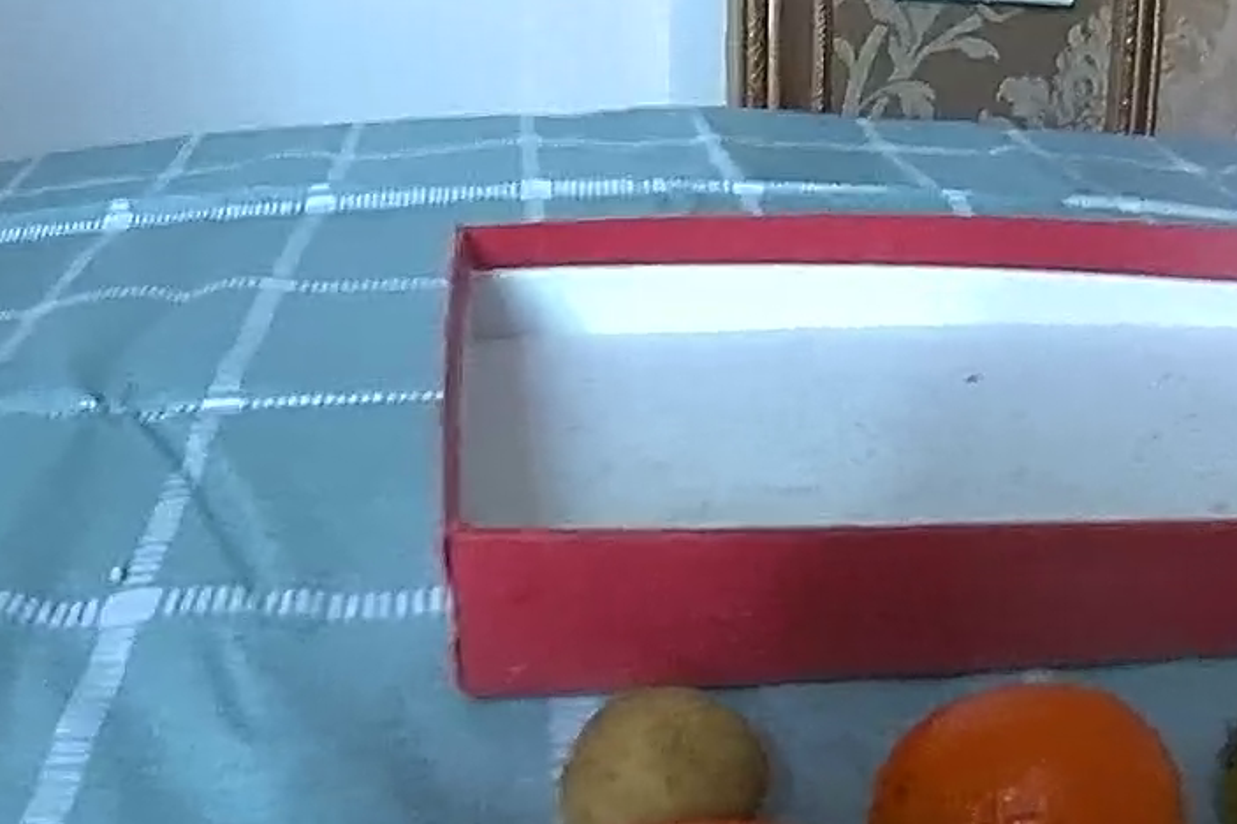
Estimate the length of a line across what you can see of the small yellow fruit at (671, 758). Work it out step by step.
Physical size ≈ 3.1 cm
Endpoints: (559, 781), (764, 740)
Size in pixels = √((764 - 559)² + (781 - 740)²) = 209 px
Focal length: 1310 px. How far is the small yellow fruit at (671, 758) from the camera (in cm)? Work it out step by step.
Distance from the camera = focal length × physical size / size in pixels = 1310 × 3.1 / 209 = 19.4 cm
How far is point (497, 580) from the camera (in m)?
0.216
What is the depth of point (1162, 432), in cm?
32.3
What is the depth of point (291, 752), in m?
0.221
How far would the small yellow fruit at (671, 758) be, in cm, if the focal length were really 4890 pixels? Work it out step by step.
Distance from the camera = focal length × physical size / size in pixels = 4890 × 3.1 / 209 = 72.5 cm
